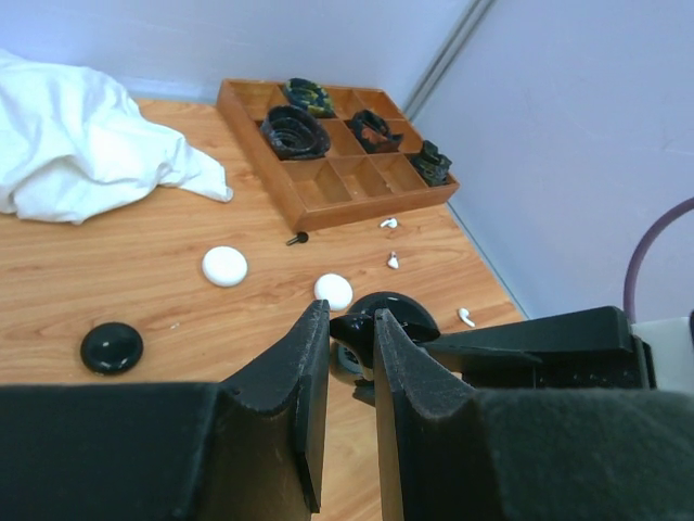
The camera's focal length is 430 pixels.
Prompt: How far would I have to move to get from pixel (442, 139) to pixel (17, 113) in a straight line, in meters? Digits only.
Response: 0.718

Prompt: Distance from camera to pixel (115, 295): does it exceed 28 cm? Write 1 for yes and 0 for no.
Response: 1

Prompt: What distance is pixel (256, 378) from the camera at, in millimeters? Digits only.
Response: 84

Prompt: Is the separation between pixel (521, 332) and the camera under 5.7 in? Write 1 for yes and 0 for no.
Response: 0

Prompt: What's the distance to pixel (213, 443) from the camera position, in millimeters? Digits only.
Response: 37

